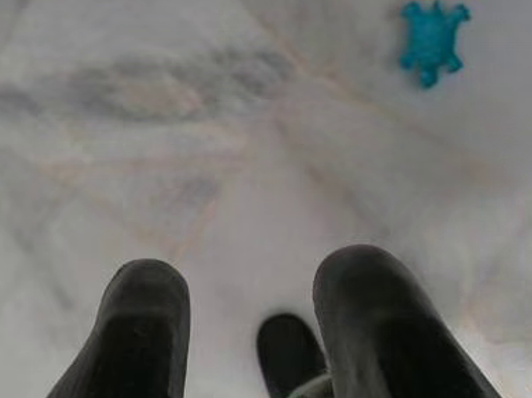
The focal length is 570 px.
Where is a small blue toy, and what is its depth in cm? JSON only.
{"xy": [430, 28], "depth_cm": 59.5}
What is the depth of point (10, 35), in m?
0.668
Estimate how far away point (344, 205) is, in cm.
62.8
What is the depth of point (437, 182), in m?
0.616
